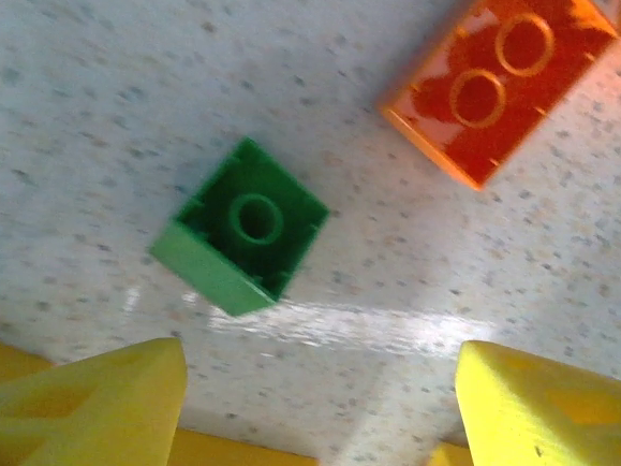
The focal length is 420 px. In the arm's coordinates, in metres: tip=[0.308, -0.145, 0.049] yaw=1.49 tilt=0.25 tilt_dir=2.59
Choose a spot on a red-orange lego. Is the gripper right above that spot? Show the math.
Red-orange lego: pixel (482, 85)
Where the gripper would land: (306, 285)
Gap right in the picture: about 0.040 m
Gap up in the picture: about 0.059 m
Picture right, in the arm's axes = (cos(yaw), sin(yaw)) = (cos(1.49), sin(1.49)) = (0.081, 0.997)
Picture up, in the arm's axes = (-sin(yaw), cos(yaw)) = (-0.997, 0.081)
Move = gap right * picture right + gap up * picture up = 0.040 * (0.081, 0.997) + 0.059 * (-0.997, 0.081) = (-0.056, 0.045) m
New position = tip + move = (0.308, -0.145) + (-0.056, 0.045) = (0.252, -0.100) m
Length of the move = sqrt((-0.056)^2 + 0.045^2) = 0.072 m
Lined up (within 0.02 m)? 0.072 >= 0.02, so no
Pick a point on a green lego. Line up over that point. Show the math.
Green lego: pixel (236, 243)
Where the gripper would land: (306, 285)
Gap right in the picture: about -0.020 m
Gap up in the picture: about 0.020 m
Picture right, in the arm's axes = (cos(yaw), sin(yaw)) = (cos(1.49), sin(1.49)) = (0.081, 0.997)
Picture up, in the arm's axes = (-sin(yaw), cos(yaw)) = (-0.997, 0.081)
Move = gap right * picture right + gap up * picture up = -0.020 * (0.081, 0.997) + 0.020 * (-0.997, 0.081) = (-0.022, -0.018) m
New position = tip + move = (0.308, -0.145) + (-0.022, -0.018) = (0.286, -0.163) m
Length of the move = sqrt((-0.022)^2 + (-0.018)^2) = 0.028 m
Lined up before moving (within 0.02 m)? 0.028 >= 0.02, so no
